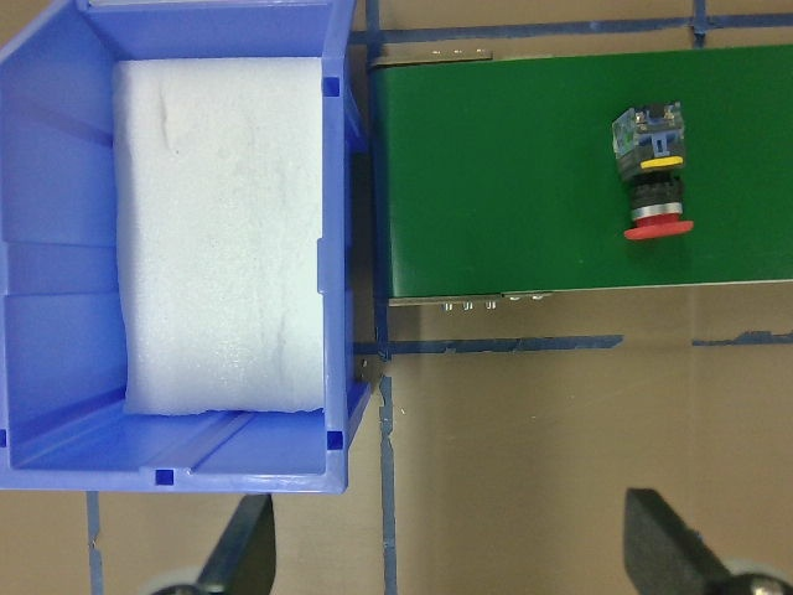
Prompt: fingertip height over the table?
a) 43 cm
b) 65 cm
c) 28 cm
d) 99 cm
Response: c)

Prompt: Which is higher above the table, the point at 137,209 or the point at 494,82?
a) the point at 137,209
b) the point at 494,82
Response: b)

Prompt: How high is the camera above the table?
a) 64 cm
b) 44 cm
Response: b)

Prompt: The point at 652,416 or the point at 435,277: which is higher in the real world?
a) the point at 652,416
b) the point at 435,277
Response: b)

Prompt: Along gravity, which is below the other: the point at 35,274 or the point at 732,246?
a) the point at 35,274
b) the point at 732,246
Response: b)

